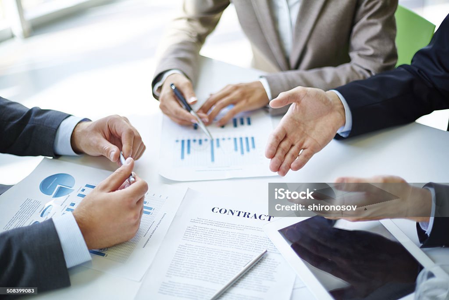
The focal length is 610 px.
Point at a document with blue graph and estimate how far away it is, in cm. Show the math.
Pixel: (216, 151)
Edges: (160, 157), (265, 142)
Span in pixels = √((265 − 160)² + (157 − 142)²) = 106 px
Real span ≈ 19.7 cm
Depth = focal length × real span / span in pixels = 610 × 19.7 / 106 = 113.4 cm
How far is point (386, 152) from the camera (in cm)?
109.6
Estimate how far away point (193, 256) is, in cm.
92.4
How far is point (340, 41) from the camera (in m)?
1.370
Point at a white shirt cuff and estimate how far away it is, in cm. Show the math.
Pixel: (71, 240)
Edges: (62, 215), (80, 263)
Span in pixels = √((80 − 62)² + (263 − 215)²) = 51 px
Real span ≈ 7.7 cm
Depth = focal length × real span / span in pixels = 610 × 7.7 / 51 = 92.1 cm
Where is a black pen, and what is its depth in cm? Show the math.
Pixel: (190, 110)
Edges: (170, 84), (212, 139)
Span in pixels = √((212 − 170)² + (139 − 84)²) = 69 px
Real span ≈ 13.7 cm
Depth = focal length × real span / span in pixels = 610 × 13.7 / 69 = 121.1 cm
